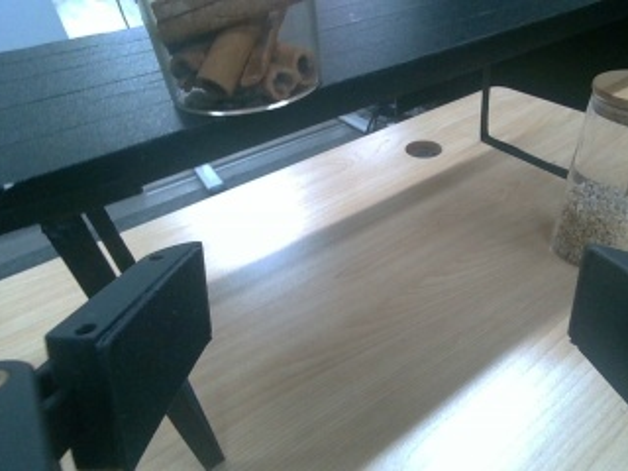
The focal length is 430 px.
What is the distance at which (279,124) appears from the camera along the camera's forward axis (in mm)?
175

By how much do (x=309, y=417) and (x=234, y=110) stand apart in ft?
0.718

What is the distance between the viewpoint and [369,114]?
2.123 metres

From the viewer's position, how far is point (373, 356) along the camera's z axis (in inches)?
12.77

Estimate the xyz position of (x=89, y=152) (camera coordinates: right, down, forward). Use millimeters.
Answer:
(-76, -28, 151)

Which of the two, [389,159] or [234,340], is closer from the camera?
[234,340]

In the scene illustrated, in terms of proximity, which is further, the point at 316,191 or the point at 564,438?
the point at 316,191

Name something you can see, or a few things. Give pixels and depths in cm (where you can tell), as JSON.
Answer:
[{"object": "tall glass jar", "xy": [619, 163]}, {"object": "black shelf", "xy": [63, 108], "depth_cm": 18.7}]

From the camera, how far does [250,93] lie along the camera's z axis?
0.158 meters

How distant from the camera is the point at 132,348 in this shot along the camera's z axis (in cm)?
7.0

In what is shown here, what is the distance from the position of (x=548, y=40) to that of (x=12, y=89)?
287 millimetres

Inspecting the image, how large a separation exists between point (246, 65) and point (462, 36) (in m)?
0.127

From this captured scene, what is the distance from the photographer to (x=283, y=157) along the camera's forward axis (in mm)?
1958

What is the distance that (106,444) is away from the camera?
0.066 m

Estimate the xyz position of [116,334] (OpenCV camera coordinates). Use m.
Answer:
(-0.029, 0.015, 0.066)

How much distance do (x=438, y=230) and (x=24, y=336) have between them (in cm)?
39.1

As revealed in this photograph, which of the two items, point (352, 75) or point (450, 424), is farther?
point (450, 424)

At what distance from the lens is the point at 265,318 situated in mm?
369
